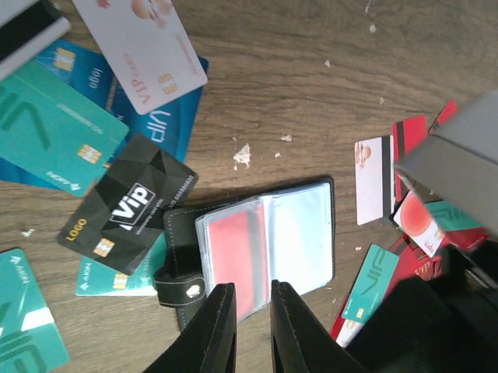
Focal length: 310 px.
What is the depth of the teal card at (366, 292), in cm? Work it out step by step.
Actual size ~ 8.5 cm
Endpoints: (355, 321), (385, 250)
Apparent size = sqrt((385 - 355)**2 + (321 - 250)**2) = 77 px
Depth = focal length * actual size / apparent size = 310 * 8.5 / 77 = 34.2 cm
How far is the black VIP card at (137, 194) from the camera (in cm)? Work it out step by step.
Actual size ~ 8.5 cm
Endpoints: (92, 259), (167, 153)
Apparent size = sqrt((167 - 92)**2 + (259 - 153)**2) = 130 px
Depth = focal length * actual size / apparent size = 310 * 8.5 / 130 = 20.3 cm
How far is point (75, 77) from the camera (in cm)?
17.7
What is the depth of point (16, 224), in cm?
17.6
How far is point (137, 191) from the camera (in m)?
0.204
